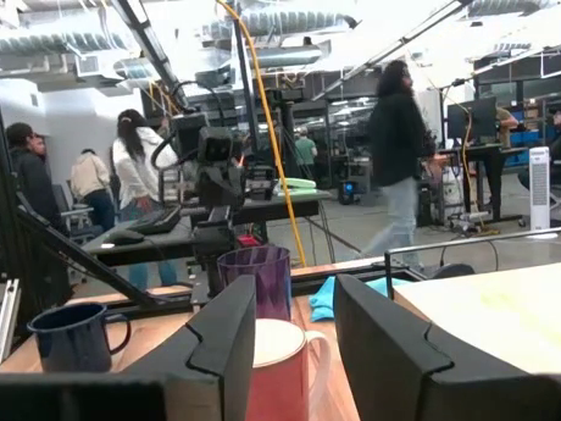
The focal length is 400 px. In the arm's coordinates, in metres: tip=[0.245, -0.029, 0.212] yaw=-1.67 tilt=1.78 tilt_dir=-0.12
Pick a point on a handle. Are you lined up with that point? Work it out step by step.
Handle: at (321, 378)
Where the gripper would land if lowered straight down: below the image
Gap right in the image: about 0.027 m
Gap up in the image: about 0.259 m
Image right, in the arm's axes = (cos(yaw), sin(yaw)) = (cos(-1.67), sin(-1.67)) = (-0.099, -0.995)
Image up, in the arm's axes = (-sin(yaw), cos(yaw)) = (0.995, -0.099)
Move = gap right * image right + gap up * image up = 0.027 * (-0.099, -0.995) + 0.259 * (0.995, -0.099) = (0.255, -0.053) m
Target = tip + move = (0.245, -0.029) + (0.255, -0.053) = (0.500, -0.082) m
Distance to move = sqrt(0.255^2 + (-0.053)^2) = 0.260 m
Lined up (within 0.02 m)? 0.260 >= 0.02, so no
